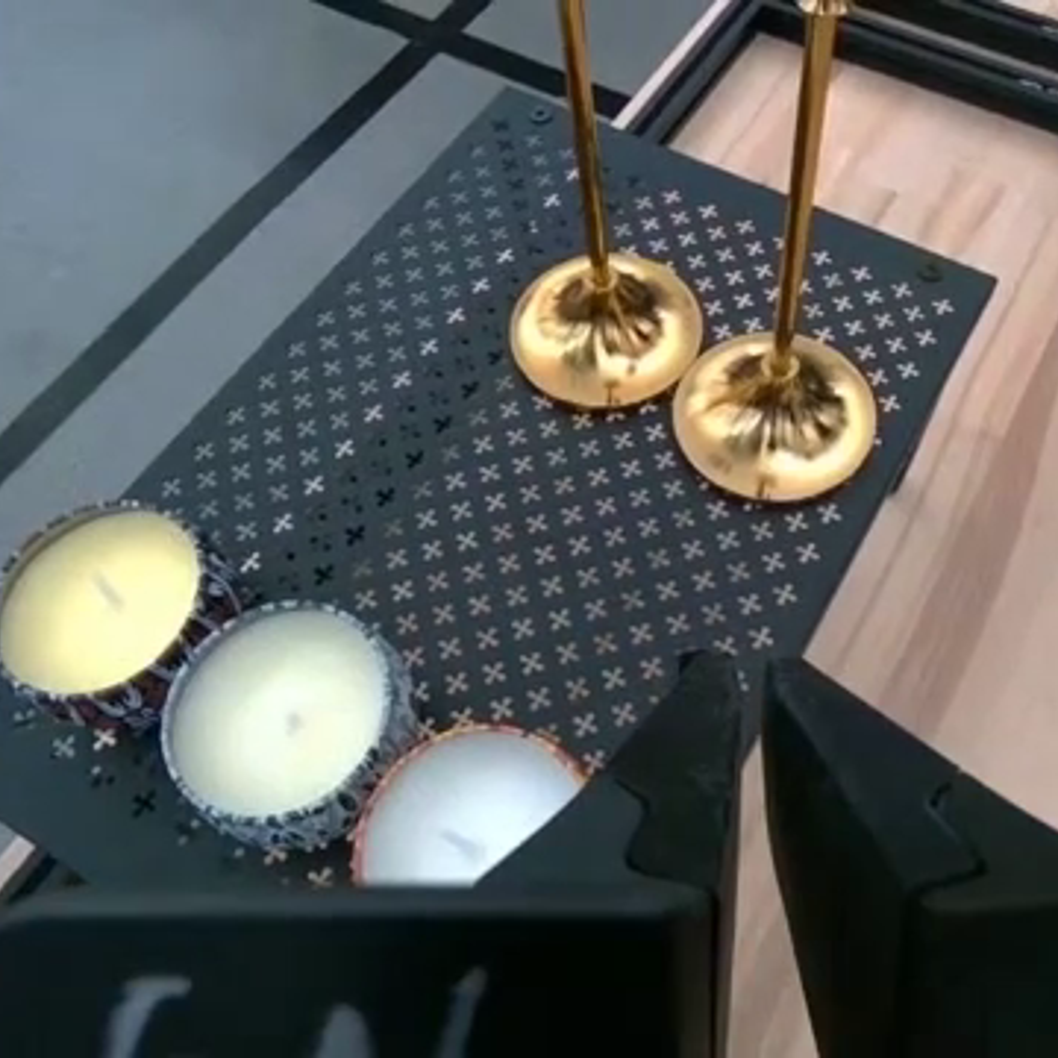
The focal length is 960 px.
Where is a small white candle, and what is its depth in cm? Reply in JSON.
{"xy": [468, 794], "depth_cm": 23.0}
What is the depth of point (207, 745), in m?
0.24
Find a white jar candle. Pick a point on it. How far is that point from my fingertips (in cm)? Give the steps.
Where the fingertips would meet: at (757, 704), depth: about 11.0 cm
White jar candle: at (286, 709), depth: about 24.2 cm
Ahead = object depth - fingertip depth = 24.2 - 11.0 = 13.2 cm
Right of the fingertips: about -10.8 cm
Down from the fingertips: about 2.5 cm
Total distance = sqrt(ahead^2 + right^2 + down^2) = sqrt(13.2^2 + (-10.8)^2 + 2.5^2) = 17.2 cm
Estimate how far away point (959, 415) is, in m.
0.49
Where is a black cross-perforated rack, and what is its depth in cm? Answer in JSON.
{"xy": [506, 524], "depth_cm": 30.6}
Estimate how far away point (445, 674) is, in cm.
28.3
